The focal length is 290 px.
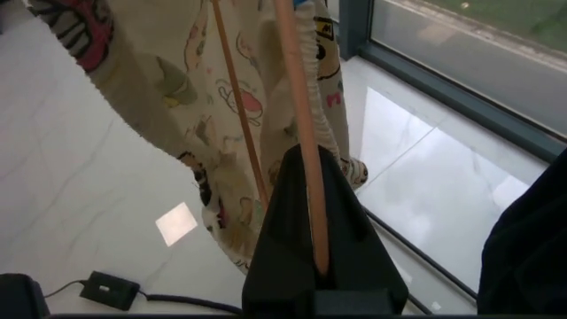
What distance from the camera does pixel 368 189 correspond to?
1.17 metres

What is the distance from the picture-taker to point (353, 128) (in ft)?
4.38

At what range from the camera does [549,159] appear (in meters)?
1.07
